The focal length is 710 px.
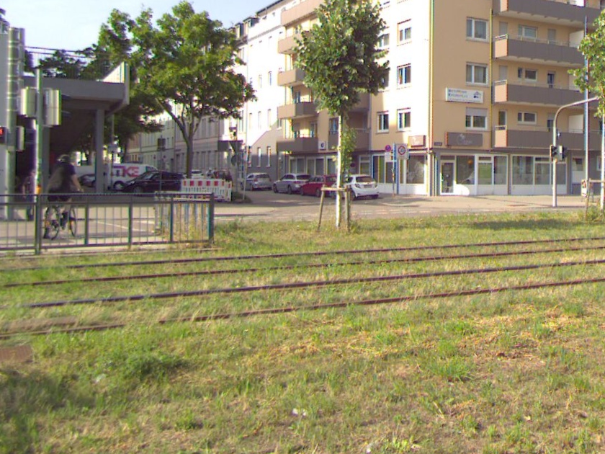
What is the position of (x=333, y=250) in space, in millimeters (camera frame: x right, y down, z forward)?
(558, 379, 12451)

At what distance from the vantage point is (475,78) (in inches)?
1717

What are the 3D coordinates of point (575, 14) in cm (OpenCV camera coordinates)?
(1821, -1364, 4452)

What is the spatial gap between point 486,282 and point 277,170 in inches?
2240

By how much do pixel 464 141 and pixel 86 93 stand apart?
22295 mm

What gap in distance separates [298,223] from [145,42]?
2205cm

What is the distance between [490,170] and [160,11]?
22.0 meters

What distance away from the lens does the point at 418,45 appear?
43.0 meters

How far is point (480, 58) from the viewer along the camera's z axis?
143 feet

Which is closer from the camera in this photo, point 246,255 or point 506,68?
point 246,255

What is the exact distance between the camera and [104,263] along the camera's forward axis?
435 inches

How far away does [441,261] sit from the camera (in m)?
11.2

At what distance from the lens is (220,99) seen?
39087 millimetres

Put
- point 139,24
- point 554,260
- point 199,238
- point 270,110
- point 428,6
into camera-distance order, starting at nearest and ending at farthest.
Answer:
point 554,260 < point 199,238 < point 139,24 < point 428,6 < point 270,110

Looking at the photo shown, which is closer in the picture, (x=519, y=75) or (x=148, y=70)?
(x=148, y=70)

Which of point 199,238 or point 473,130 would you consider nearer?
point 199,238

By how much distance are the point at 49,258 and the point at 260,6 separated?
64623 millimetres

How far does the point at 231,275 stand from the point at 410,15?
37.3m

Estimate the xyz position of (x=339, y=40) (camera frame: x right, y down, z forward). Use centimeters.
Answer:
(83, -406, 1588)

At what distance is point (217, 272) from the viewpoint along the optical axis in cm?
1039

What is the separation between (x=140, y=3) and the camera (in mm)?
36681

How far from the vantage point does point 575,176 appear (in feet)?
156

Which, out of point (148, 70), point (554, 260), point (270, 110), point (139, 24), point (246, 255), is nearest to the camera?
point (554, 260)
